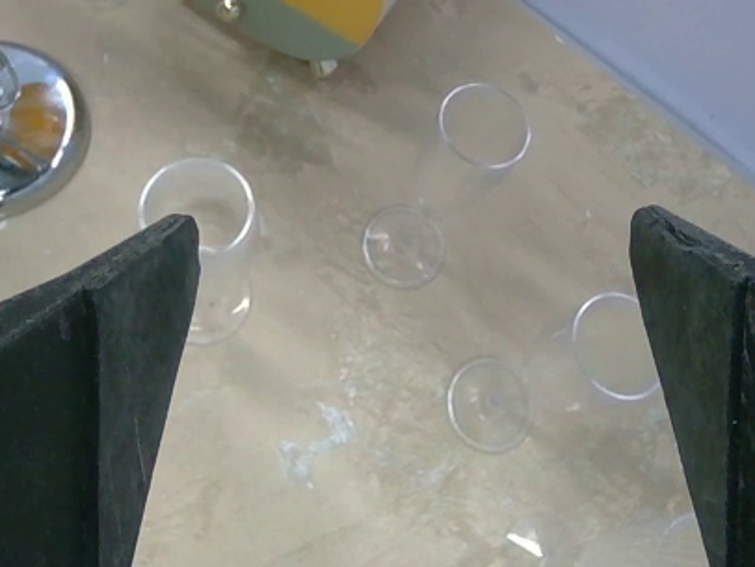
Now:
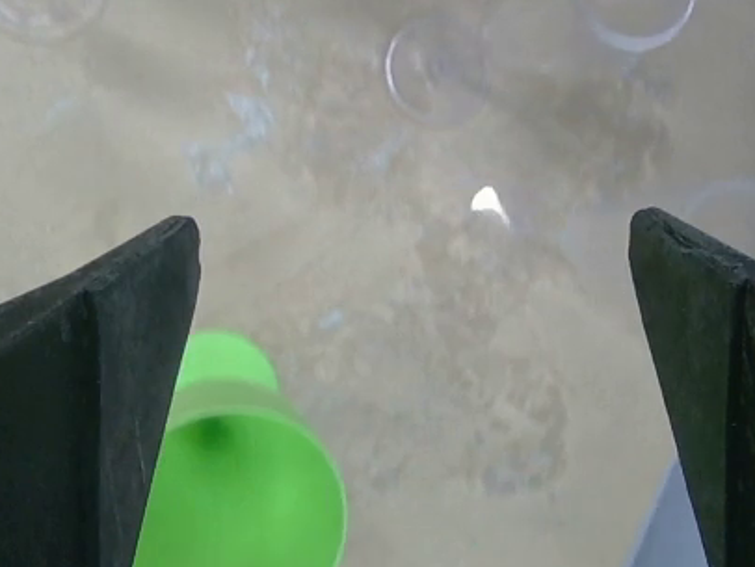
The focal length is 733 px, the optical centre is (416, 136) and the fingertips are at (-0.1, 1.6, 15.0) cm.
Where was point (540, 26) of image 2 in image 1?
[565, 376]
